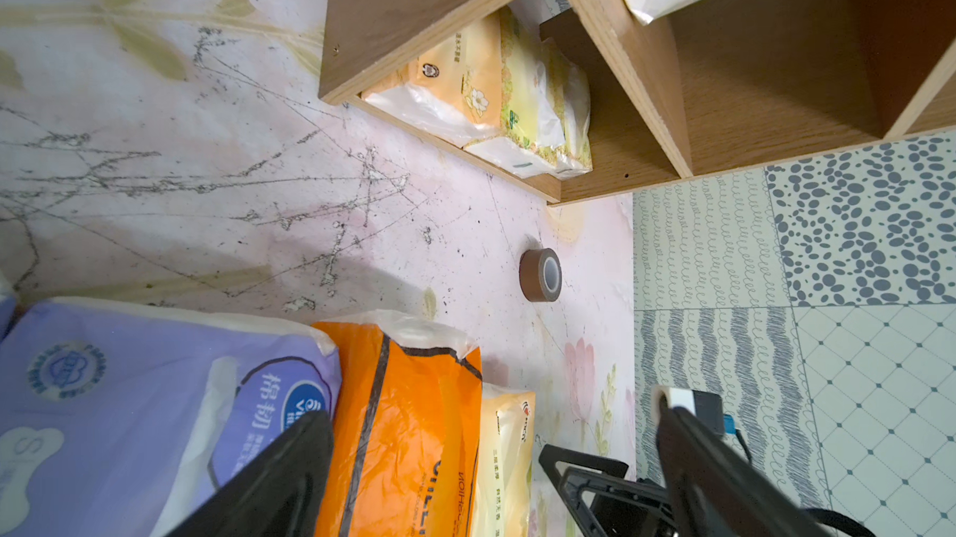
- Would a student be correct in claiming the camera is closer to the tape roll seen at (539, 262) than to the orange pack?
[1] yes
[2] no
- 2
- After a quarter turn clockwise of the image, which of the tape roll or the orange pack lies closer to the right edge?
[1] the tape roll
[2] the orange pack
- 1
